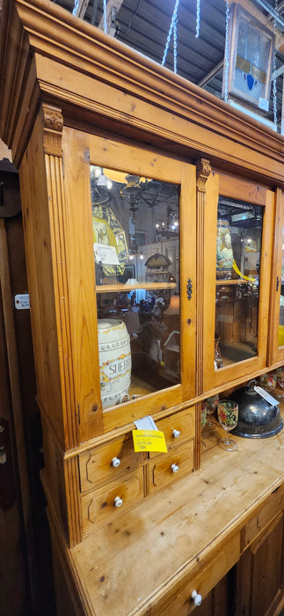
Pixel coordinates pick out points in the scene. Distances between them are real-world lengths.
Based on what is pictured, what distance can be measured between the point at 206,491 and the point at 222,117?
48.6 inches

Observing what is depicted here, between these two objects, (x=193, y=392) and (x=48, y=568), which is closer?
(x=193, y=392)

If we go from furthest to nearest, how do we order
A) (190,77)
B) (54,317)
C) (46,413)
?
(190,77), (46,413), (54,317)

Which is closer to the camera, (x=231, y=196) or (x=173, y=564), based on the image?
(x=173, y=564)

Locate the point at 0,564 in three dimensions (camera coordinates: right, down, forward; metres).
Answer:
(-0.61, 1.10, 1.08)

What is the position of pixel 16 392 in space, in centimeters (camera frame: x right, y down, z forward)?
(-52, 35, 104)

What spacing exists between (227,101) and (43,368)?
3.73 ft

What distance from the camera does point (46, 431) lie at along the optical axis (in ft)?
2.92

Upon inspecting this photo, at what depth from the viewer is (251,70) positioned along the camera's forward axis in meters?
0.96

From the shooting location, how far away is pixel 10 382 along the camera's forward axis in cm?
103

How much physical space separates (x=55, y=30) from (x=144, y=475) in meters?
1.15

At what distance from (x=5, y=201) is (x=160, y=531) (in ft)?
3.99

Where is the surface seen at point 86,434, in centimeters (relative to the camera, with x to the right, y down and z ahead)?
(-15, 33, 66)

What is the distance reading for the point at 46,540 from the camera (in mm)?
1143

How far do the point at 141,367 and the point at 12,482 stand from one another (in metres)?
0.78

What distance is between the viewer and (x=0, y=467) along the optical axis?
1.06m

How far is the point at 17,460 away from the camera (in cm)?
108

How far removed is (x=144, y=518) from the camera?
78 centimetres

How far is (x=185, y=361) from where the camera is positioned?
86 centimetres

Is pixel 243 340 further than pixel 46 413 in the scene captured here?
Yes

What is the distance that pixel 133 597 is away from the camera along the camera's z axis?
592mm

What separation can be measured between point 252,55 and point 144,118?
0.69 metres

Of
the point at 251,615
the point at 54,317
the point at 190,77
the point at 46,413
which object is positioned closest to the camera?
the point at 54,317
